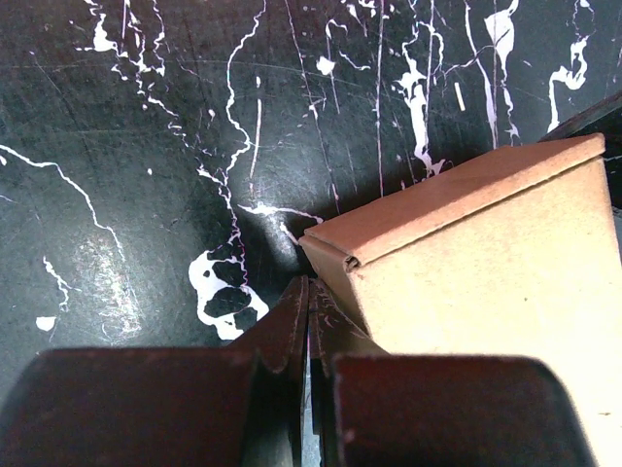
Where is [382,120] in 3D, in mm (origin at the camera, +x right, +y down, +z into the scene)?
(28, -47, 151)

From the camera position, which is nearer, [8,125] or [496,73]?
[8,125]

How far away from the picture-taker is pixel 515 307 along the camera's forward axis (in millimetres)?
118

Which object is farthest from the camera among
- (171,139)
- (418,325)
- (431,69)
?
(431,69)

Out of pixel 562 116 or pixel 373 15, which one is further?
pixel 562 116

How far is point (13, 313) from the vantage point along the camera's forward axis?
12.8cm

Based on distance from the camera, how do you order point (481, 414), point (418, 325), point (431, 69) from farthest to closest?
point (431, 69)
point (418, 325)
point (481, 414)

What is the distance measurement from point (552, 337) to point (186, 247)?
130 millimetres

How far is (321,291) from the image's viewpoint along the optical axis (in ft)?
0.402

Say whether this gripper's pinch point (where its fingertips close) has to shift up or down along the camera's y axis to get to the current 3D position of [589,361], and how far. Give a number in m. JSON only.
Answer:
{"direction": "down", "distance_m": 0.023}

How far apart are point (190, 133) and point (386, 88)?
7.7cm

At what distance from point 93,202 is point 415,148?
12.4 centimetres

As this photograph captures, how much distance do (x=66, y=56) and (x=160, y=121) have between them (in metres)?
0.034

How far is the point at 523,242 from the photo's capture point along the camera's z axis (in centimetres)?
11.4

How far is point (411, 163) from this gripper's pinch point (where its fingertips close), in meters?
0.066

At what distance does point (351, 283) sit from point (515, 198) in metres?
0.055

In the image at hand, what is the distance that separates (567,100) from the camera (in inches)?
6.81

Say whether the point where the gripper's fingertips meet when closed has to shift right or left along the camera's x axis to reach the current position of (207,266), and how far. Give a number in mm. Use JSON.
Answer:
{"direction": "left", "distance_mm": 37}

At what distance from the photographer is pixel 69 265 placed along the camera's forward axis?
5.12 inches

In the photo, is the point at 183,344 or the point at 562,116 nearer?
the point at 183,344

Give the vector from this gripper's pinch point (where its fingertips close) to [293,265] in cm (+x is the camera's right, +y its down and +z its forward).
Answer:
(-0.5, -0.8, 0.2)

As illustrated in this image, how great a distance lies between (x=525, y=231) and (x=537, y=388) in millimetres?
95

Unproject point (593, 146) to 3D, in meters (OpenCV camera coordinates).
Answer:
(0.086, -0.028, 0.115)

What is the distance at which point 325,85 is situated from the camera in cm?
14.4

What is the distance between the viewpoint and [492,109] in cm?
16.4

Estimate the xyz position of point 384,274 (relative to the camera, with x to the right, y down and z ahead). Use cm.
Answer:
(2.0, 1.0, 10.5)

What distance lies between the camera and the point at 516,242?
11.4cm
